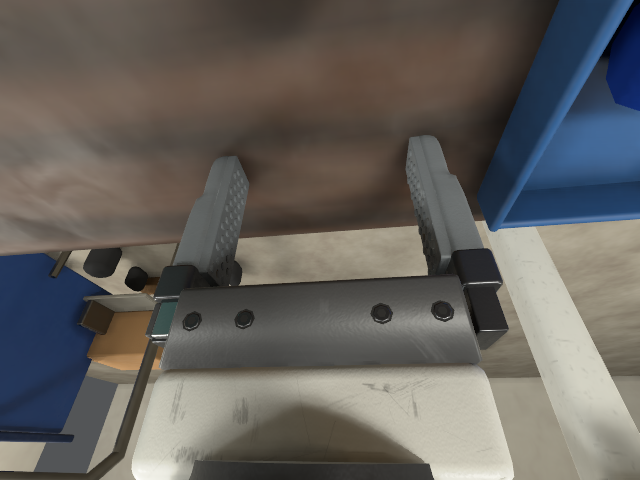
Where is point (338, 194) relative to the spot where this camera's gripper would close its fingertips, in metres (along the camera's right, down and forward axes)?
(0.008, 0.011, 0.016)

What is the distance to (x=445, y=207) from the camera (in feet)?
0.303

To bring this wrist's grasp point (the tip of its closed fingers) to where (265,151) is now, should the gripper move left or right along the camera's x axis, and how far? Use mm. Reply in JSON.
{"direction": "left", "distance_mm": 23}

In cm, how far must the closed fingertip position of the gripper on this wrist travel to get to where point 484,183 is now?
7.1

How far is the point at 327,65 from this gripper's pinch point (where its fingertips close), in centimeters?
3.9

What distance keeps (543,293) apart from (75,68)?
760 millimetres

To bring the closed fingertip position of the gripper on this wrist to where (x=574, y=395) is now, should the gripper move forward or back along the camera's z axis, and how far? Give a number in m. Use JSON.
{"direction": "forward", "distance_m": 0.386}

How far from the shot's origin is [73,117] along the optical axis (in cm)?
11.0

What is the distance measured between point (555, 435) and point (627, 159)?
5576 mm

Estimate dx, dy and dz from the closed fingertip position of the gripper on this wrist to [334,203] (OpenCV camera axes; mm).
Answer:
(6, 15, 21)

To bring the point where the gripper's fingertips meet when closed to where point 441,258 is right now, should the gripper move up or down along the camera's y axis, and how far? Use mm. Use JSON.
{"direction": "down", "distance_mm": 38}

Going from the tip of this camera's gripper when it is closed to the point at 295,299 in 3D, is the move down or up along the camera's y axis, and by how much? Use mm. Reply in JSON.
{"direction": "down", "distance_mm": 47}

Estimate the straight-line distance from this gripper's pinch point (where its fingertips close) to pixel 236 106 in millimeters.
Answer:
39

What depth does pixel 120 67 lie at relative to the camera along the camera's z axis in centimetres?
9.5

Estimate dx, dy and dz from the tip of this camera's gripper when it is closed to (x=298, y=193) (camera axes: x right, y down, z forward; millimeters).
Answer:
(-11, 11, 16)

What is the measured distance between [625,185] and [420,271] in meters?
1.756

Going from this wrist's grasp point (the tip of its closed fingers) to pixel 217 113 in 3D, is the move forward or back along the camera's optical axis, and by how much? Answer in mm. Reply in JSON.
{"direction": "back", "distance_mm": 18}

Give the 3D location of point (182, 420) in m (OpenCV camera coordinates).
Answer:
(-0.027, 0.035, 0.059)

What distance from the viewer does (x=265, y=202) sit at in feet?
0.484

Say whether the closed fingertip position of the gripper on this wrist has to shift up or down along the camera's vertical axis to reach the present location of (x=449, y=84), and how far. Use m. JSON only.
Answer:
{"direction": "up", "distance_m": 0.018}
